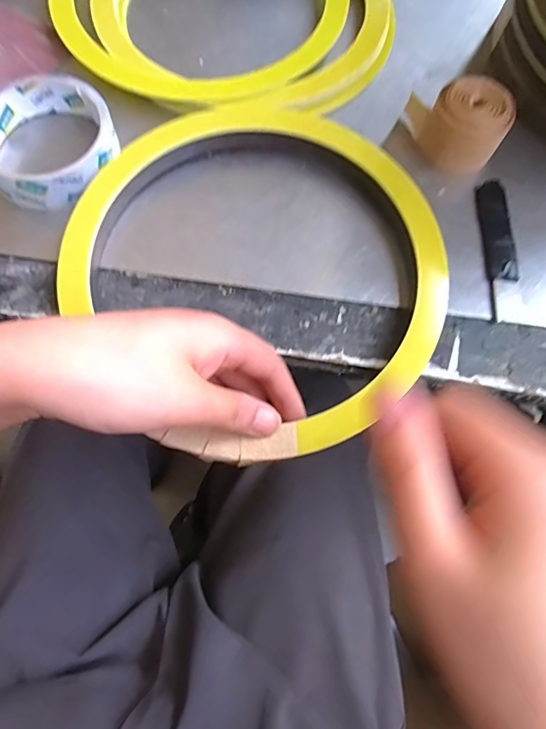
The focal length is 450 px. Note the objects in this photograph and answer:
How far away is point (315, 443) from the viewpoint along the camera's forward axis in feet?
0.783

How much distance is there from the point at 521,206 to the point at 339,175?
12.5 cm

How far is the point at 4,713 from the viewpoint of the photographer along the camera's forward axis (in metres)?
0.328

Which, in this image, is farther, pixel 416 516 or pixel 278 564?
pixel 278 564

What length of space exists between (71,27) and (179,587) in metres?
0.473

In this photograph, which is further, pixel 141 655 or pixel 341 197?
pixel 141 655

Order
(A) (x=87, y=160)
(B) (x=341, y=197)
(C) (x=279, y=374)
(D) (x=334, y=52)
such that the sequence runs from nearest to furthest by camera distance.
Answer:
(C) (x=279, y=374) → (A) (x=87, y=160) → (B) (x=341, y=197) → (D) (x=334, y=52)

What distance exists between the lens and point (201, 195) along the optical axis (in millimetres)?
295

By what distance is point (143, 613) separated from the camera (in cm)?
40.3

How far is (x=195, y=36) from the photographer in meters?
0.348

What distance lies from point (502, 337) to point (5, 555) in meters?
0.439

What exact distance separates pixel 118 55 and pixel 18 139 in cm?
9.4

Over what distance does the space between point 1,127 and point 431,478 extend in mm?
342

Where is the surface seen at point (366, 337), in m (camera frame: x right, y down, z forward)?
(0.057, -0.017, 0.274)

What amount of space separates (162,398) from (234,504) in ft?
1.051

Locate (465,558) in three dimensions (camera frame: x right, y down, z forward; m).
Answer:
(0.060, 0.061, 0.142)

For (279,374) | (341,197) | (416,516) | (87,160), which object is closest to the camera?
(416,516)

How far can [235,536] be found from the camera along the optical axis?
0.451m

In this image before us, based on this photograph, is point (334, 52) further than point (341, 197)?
Yes

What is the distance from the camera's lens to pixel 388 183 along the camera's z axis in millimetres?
284

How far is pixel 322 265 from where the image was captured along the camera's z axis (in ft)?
0.941

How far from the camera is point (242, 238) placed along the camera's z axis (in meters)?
0.287

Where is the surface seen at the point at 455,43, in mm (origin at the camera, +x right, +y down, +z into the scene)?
(146, -257, 359)
